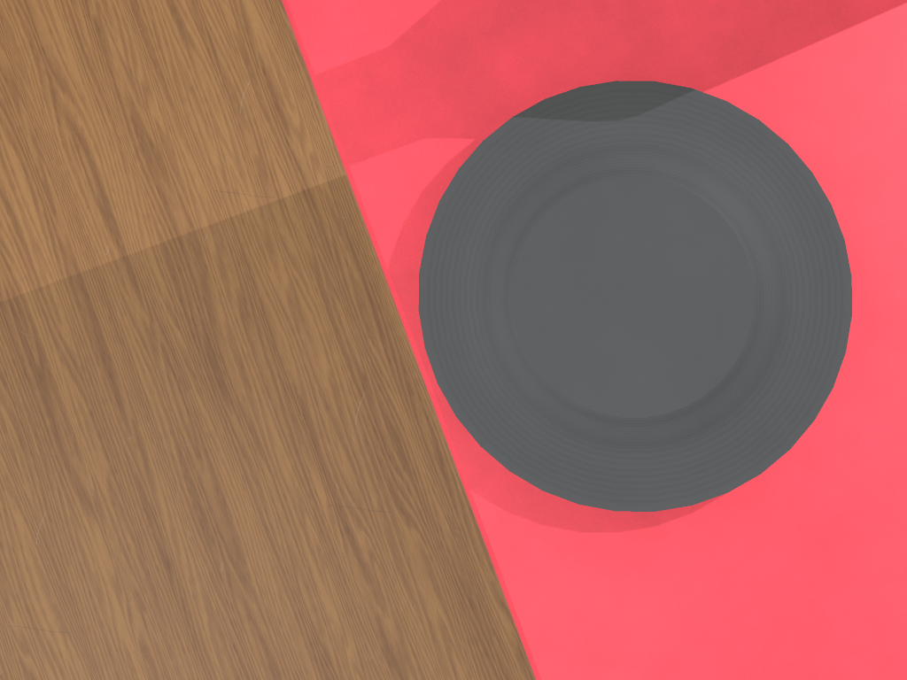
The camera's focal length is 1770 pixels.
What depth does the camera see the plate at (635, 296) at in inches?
29.6 inches.
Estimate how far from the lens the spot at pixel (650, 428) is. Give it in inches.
29.3 inches.
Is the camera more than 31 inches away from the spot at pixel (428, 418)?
Yes.
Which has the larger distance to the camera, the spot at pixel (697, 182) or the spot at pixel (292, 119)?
The spot at pixel (292, 119).
